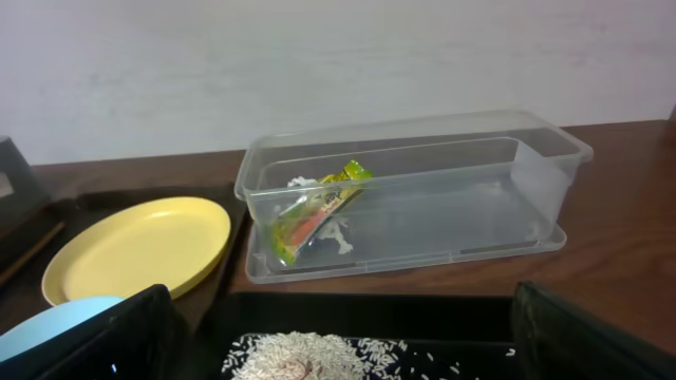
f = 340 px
What's the forward offset of the plate at (155,244) from the fingertips along the tool axis?
Answer:
about 26.1 cm
For the next grasp on the light blue bowl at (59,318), shift left or shift right?
Answer:
left
How far ahead along the tool axis is the light blue bowl from the TCP?
Answer:
about 12.1 cm
Check: the snack wrapper lies to the left of the end effector?
Answer:
yes
how far forward must the claw go to be level with the snack wrapper
Answer:
about 21.9 cm
Align with the plate at (155,244): left or right?
Answer:
left
